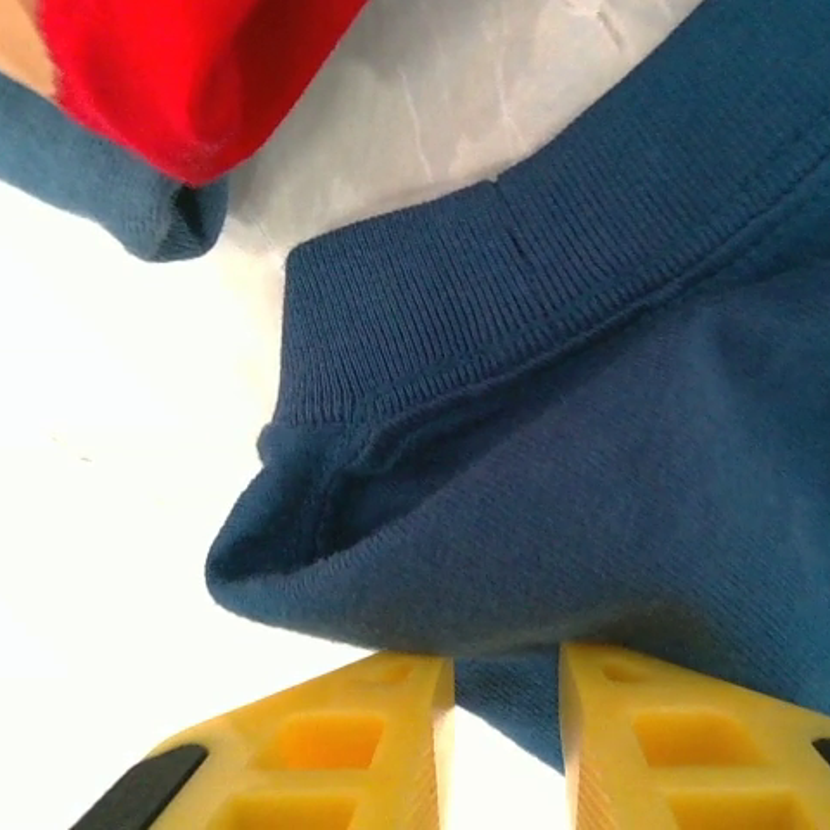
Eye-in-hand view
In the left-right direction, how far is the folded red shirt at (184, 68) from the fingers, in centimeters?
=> left by 2.2
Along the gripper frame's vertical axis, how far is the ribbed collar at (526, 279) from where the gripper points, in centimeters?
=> up by 5.1
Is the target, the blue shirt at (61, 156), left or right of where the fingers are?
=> left
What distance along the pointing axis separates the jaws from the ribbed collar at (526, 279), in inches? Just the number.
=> 0.6
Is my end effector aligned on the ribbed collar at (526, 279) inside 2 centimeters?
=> no
